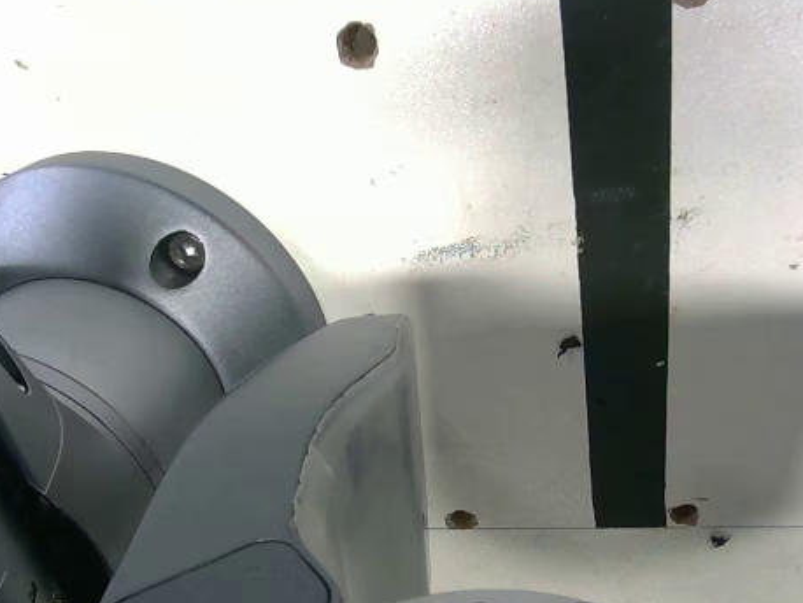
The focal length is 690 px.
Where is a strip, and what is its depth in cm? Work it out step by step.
Pixel: (618, 246)
Opposite edges: (577, 245), (668, 245)
Span in the image = 668 - 577 = 91 px
Real span ≈ 2.0 cm
Depth = focal length * real span / span in the image = 690 * 2.0 / 91 = 15.2 cm
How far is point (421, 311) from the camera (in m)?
0.17
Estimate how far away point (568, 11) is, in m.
0.13
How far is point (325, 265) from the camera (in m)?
0.17
